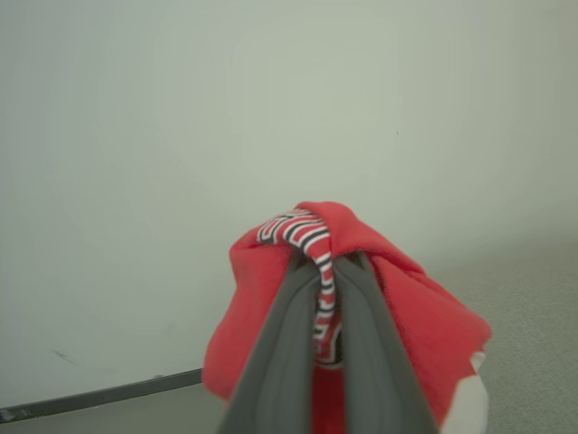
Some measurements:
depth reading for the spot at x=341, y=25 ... 16.1 inches.
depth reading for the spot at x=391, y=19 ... 16.3 inches.
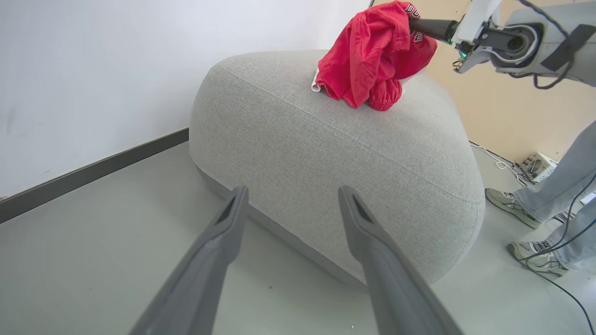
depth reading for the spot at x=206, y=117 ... 16.7 inches.
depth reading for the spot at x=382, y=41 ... 11.9 inches.
